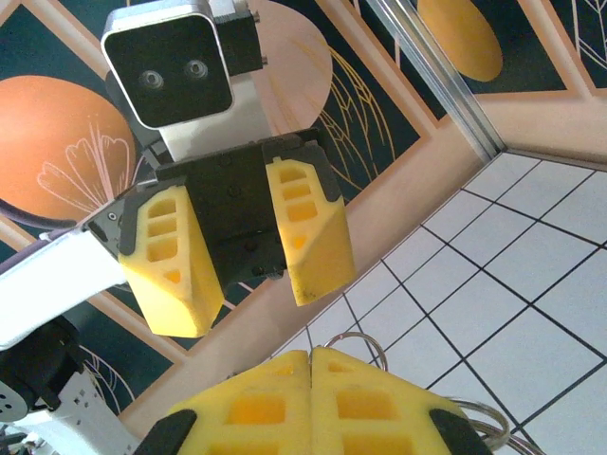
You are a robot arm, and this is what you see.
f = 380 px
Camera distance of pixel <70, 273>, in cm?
Looks like 29.7 cm.
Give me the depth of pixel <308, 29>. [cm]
It's roughly 64.4 cm from the lens.
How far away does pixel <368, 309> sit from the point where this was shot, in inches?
I'd estimate 25.5 in.
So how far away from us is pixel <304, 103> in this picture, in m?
Approximately 0.683 m.
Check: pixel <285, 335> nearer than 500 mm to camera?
No.
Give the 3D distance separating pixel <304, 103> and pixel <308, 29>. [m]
Somewhere around 0.122 m.
